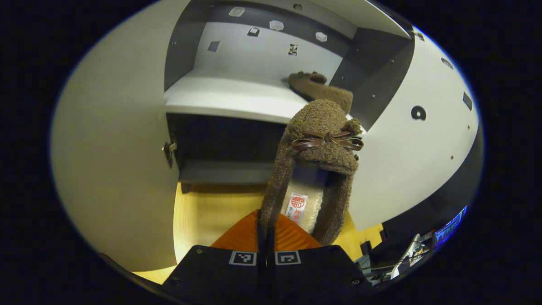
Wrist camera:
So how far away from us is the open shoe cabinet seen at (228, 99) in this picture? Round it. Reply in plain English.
Looking through the camera, the open shoe cabinet seen at (228, 99) is about 25cm away.
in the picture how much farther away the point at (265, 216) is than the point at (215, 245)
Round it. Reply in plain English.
From the camera, the point at (265, 216) is more distant than the point at (215, 245) by 4cm.
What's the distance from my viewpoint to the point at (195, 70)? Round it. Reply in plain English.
Relative to the camera, the point at (195, 70) sits at a depth of 33cm.
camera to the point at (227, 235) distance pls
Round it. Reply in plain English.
The point at (227, 235) sits 9cm from the camera.
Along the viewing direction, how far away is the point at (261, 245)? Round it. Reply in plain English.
The depth of the point at (261, 245) is 8cm.
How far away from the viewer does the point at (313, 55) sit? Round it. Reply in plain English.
The picture puts the point at (313, 55) at a depth of 37cm.
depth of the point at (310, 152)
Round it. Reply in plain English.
The distance between the lens and the point at (310, 152) is 12cm.
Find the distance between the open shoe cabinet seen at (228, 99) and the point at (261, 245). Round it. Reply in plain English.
The distance of the open shoe cabinet seen at (228, 99) from the point at (261, 245) is about 27cm.
